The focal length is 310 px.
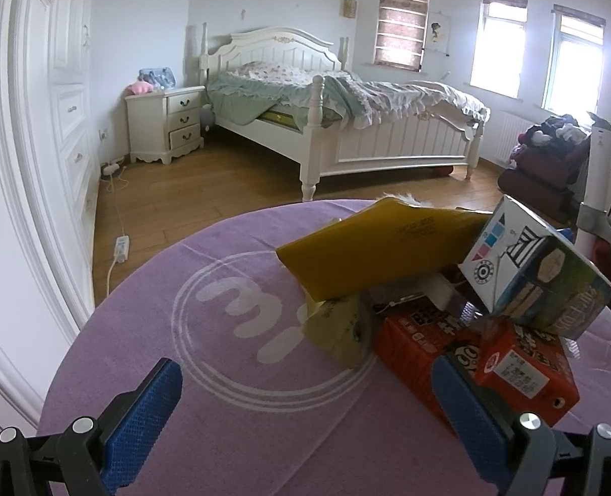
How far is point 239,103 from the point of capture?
2307mm

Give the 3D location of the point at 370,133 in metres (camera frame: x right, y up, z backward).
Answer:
(0.388, 0.696, -1.758)

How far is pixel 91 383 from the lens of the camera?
0.150 metres

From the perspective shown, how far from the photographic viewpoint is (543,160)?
2091 mm

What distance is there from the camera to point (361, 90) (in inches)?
61.67

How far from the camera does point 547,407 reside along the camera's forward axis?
0.097 m

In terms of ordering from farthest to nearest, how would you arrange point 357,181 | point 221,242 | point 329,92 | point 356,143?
point 357,181, point 356,143, point 329,92, point 221,242

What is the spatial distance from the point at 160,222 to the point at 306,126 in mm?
910

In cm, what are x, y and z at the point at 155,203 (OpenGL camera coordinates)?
(-88.8, 27.5, -168.1)

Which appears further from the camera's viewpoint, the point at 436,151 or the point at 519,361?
the point at 436,151

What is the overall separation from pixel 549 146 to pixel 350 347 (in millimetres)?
2989

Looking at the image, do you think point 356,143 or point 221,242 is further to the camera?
point 356,143

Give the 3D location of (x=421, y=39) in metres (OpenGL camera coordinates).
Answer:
(1.585, 2.926, -3.374)

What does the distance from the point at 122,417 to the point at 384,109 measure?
1865 mm

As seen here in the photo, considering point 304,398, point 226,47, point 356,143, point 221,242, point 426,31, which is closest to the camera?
point 304,398

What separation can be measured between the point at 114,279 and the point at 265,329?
3.800 feet

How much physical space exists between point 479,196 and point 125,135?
3.024 metres

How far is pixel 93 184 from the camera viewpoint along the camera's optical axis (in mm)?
1508

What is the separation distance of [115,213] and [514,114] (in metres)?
3.971

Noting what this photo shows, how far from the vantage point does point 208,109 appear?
107.42 inches

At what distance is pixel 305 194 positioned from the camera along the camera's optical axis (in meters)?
1.743

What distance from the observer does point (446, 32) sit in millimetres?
3122

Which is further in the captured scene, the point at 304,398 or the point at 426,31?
the point at 426,31
